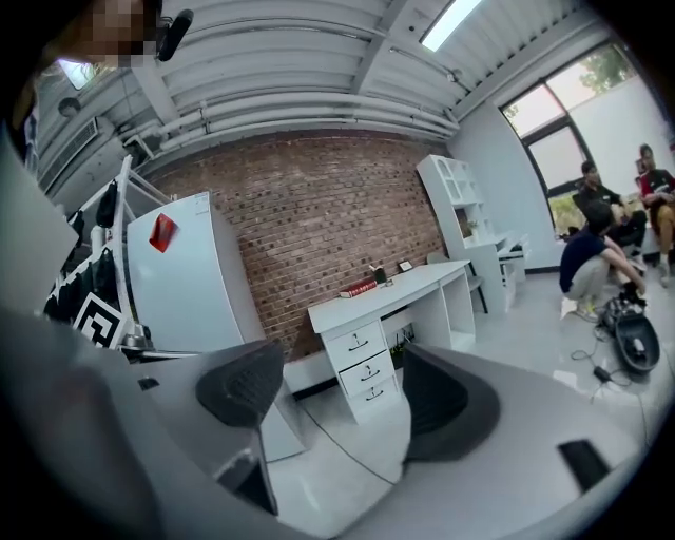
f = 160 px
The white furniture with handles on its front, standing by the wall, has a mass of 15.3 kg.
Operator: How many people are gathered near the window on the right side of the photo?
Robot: There are three people near the window.
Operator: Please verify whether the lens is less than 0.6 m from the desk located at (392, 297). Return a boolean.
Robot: false
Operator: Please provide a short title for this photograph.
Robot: Bright room with brick wall
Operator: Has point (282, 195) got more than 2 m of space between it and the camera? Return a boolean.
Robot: false
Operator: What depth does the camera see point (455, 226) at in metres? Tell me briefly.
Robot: Roughly 1.47 m.
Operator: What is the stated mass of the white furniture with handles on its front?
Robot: 15.3 kg
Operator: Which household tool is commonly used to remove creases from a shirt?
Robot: An iron
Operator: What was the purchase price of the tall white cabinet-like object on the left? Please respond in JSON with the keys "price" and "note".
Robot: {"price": null, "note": "The price cannot be determined from the photo."}
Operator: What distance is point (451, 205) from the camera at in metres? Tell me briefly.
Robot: Estimated at 1.43 m.
